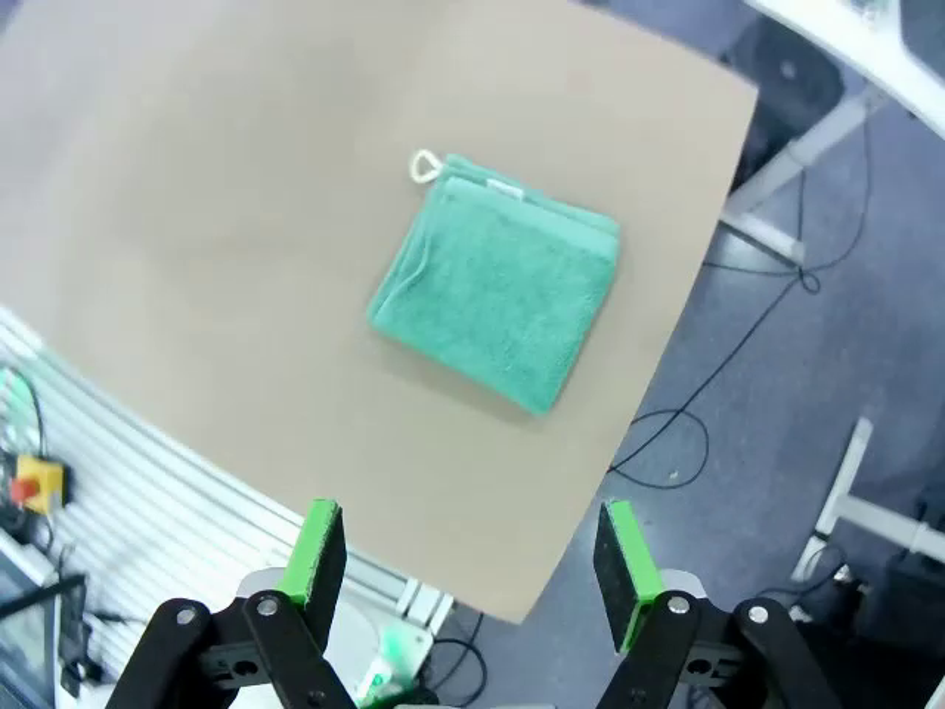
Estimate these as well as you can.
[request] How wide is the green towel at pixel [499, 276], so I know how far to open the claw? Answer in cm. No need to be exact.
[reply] 18 centimetres
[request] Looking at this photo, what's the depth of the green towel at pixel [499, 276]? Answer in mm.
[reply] 453 millimetres
